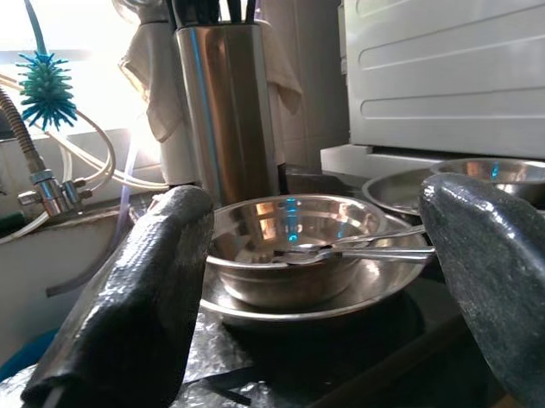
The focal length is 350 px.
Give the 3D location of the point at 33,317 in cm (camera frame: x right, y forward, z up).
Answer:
(-36.5, 52.8, -17.4)

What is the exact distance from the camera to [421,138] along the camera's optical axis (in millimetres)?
521

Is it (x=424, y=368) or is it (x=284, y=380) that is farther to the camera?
(x=424, y=368)

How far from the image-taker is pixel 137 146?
604mm

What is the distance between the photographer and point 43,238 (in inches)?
20.49

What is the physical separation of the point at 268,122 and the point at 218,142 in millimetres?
71

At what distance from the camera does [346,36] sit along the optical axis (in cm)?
59.4

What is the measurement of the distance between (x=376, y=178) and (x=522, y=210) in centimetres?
37.1

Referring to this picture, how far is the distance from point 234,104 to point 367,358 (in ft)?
1.101

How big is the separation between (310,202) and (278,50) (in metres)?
0.356

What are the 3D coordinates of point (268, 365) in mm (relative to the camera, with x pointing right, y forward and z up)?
(-3, 181, -84)

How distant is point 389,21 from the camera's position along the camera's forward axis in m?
0.526

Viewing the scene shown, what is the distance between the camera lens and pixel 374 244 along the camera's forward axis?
232mm

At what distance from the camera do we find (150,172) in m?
0.610

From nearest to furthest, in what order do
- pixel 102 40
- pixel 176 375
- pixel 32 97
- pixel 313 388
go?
pixel 176 375
pixel 313 388
pixel 32 97
pixel 102 40

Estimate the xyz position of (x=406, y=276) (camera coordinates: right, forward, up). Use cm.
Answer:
(7.9, 20.7, -4.3)

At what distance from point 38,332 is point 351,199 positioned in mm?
532

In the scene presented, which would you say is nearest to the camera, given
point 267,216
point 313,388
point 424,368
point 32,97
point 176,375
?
point 176,375

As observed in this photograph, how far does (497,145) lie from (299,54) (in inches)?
17.39

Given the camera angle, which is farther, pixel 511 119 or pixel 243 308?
pixel 511 119

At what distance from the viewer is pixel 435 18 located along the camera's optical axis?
470mm

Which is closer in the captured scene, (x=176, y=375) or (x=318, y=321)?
(x=176, y=375)

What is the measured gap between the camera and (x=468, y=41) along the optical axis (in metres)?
0.442
